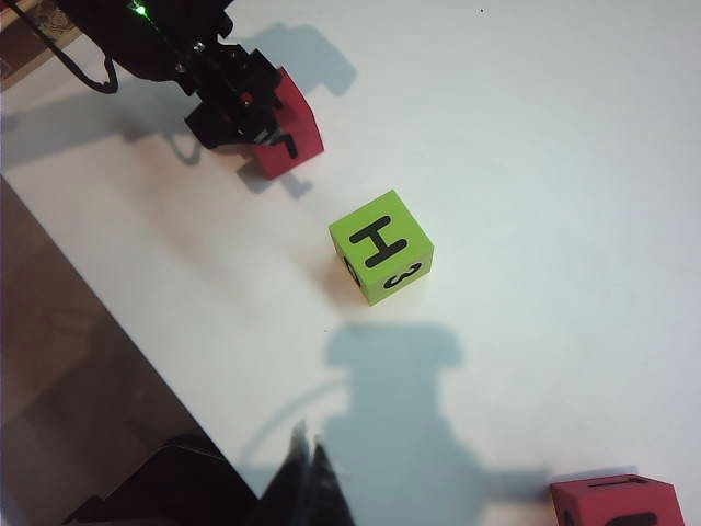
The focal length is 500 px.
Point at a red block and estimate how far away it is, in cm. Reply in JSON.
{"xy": [624, 499], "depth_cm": 25.9}
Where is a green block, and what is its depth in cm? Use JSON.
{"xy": [380, 241], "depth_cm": 32.3}
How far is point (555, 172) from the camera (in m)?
0.382
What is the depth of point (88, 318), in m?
1.189
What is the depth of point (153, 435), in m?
1.086
